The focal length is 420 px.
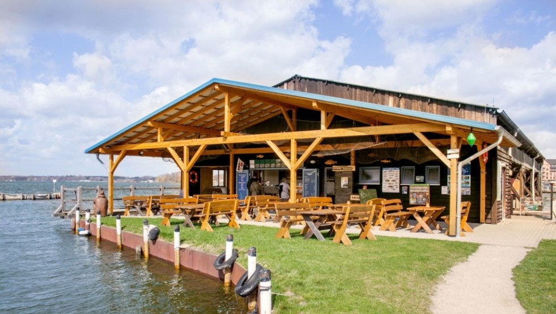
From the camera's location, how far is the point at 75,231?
51.5 feet

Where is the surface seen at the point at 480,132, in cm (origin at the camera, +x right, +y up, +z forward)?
(454, 56, 952)

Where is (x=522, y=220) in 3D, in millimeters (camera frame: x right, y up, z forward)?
(8616, -2222, 14984)

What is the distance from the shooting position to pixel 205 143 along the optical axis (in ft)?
46.9

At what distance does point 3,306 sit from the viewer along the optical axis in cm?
733

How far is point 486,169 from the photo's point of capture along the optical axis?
42.0 feet

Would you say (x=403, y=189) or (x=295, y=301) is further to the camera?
(x=403, y=189)

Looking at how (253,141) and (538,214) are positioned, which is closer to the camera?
(253,141)

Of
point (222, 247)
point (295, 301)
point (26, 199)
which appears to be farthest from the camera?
point (26, 199)

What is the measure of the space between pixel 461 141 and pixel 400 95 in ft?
19.5

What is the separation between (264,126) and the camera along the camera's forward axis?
17.3 meters

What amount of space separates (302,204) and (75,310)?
210 inches

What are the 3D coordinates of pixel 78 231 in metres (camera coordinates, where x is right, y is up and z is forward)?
(-6.93, -2.60, 14.75)

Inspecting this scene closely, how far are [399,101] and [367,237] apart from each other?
832 cm

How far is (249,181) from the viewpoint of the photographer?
1708 centimetres

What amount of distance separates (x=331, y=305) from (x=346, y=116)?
777 centimetres

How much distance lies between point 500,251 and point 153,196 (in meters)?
11.8

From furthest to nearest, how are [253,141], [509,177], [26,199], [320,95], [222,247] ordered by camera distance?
[26,199]
[509,177]
[253,141]
[320,95]
[222,247]

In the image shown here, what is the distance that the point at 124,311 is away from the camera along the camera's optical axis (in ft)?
22.0

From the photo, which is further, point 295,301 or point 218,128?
point 218,128

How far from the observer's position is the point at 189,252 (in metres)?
8.92

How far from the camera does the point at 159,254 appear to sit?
10.1 meters

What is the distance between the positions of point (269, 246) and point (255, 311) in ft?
9.01
